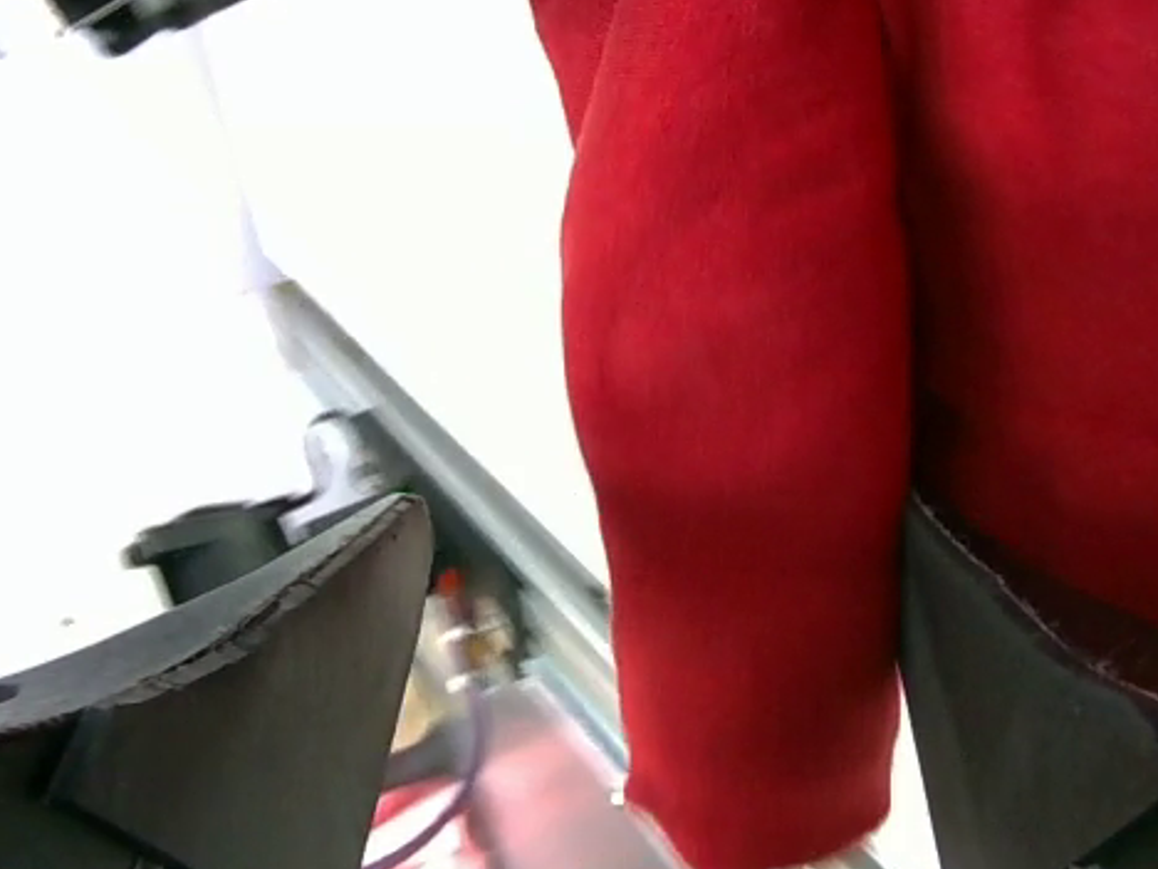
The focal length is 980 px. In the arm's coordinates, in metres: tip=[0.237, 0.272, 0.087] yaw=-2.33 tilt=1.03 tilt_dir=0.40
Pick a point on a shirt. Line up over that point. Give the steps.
Shirt: at (746, 377)
Where the gripper would land: (653, 509)
Gap right in the image ≈ 0.013 m
Gap up in the image ≈ 0.027 m
Image right, in the arm's axes = (cos(yaw), sin(yaw)) = (cos(-2.33), sin(-2.33)) = (-0.688, -0.725)
Image up, in the arm's axes = (-sin(yaw), cos(yaw)) = (0.725, -0.688)
Move = gap right * image right + gap up * image up = 0.013 * (-0.688, -0.725) + 0.027 * (0.725, -0.688) = (0.011, -0.028) m
New position = tip + move = (0.237, 0.272) + (0.011, -0.028) = (0.248, 0.244) m
Distance to move = sqrt(0.011^2 + (-0.028)^2) = 0.030 m
Lined up already (within 0.02 m)? 0.030 >= 0.02, so no
